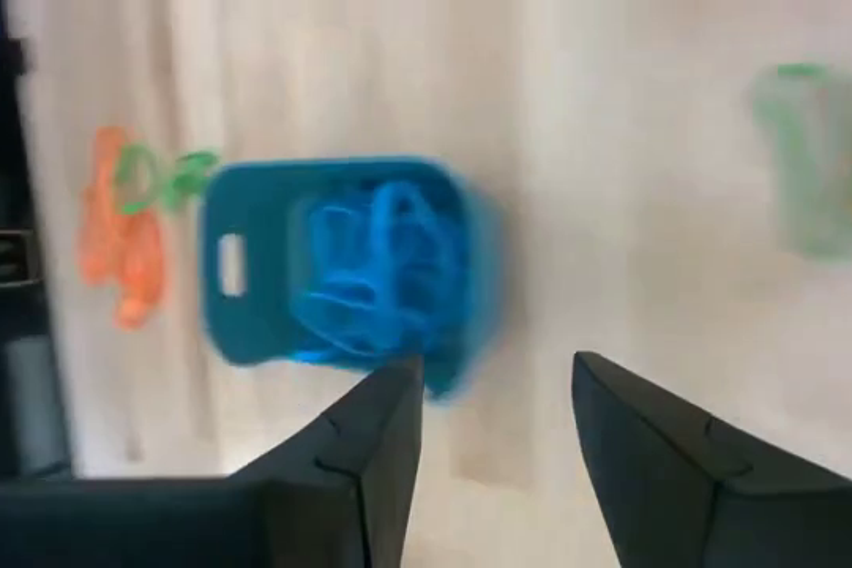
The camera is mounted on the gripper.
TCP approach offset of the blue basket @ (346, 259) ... 0.151 m
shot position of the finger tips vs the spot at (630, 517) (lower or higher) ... higher
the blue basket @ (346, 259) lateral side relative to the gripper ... left
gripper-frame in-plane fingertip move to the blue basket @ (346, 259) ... 0.063 m to the left, 0.023 m down
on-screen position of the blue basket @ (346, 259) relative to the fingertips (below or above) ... above
